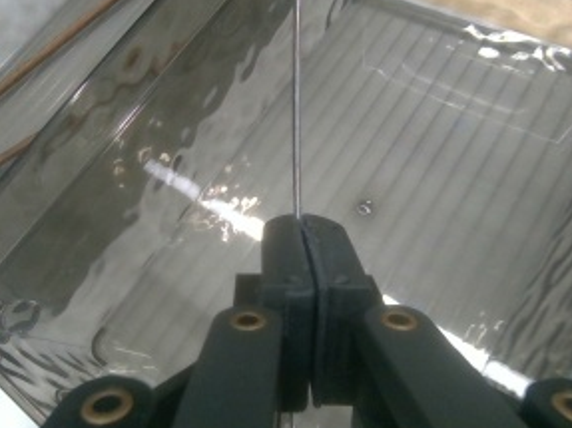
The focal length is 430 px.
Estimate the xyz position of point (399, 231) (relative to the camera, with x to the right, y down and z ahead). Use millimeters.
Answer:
(52, 8, 203)

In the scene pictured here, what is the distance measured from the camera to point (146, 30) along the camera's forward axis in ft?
0.564

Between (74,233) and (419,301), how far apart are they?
143mm

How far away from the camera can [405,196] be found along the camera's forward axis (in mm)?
210

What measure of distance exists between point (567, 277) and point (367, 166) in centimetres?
9.6

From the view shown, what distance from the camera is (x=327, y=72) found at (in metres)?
0.243

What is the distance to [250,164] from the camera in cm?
22.6

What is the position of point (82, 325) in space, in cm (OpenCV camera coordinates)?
(-9.2, 5.0, 18.9)

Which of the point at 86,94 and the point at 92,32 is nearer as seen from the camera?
the point at 86,94

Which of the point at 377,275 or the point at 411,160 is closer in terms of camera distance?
the point at 377,275

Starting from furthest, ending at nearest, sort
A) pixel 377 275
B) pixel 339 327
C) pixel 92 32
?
pixel 92 32 > pixel 377 275 > pixel 339 327

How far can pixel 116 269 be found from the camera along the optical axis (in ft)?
0.629

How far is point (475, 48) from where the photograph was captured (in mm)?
238

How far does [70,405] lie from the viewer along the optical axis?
53 mm

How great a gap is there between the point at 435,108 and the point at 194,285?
15.1 centimetres

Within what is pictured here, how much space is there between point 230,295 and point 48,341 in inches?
3.04

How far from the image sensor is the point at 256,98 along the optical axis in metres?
0.231
